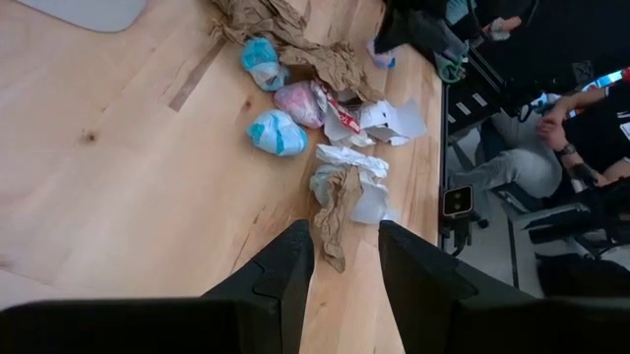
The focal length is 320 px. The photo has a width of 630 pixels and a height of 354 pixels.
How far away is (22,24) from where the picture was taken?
9.03 inches

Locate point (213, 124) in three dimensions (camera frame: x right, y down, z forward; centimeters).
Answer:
(-9.6, -5.2, 29.5)

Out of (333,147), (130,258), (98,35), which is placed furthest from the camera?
(333,147)

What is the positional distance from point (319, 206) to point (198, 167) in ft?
0.422

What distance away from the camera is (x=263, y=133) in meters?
0.297

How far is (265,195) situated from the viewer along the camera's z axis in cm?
30.3

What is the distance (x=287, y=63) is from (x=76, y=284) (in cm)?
25.3

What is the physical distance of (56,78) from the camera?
231 mm

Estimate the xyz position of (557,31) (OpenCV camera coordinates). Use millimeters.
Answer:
(521, -323, 683)

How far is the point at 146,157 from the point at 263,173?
10.3 cm

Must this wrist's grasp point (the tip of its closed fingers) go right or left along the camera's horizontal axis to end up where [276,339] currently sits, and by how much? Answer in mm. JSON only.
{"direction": "left", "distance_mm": 18}

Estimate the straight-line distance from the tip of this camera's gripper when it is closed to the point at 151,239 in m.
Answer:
0.182

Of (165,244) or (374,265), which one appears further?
(374,265)

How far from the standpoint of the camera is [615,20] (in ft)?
2.092

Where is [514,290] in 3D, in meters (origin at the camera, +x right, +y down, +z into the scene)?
(0.038, 0.021, 0.061)

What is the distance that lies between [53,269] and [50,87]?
13.0cm

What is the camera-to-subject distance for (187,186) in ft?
0.859

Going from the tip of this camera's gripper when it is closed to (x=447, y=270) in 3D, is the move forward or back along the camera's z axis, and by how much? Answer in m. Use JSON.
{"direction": "back", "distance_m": 0.041}

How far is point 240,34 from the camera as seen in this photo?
326mm

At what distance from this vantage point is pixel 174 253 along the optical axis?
240mm

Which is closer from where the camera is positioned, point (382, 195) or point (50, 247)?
point (50, 247)

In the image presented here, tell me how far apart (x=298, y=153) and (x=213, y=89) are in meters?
0.107

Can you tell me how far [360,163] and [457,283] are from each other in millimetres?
271

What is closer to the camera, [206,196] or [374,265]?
[206,196]

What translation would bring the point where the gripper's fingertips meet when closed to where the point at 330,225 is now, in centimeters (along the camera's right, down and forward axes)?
(0.3, 2.4, 19.8)

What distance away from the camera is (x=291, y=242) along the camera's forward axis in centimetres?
8.5

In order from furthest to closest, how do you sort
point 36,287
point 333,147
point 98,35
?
point 333,147, point 98,35, point 36,287
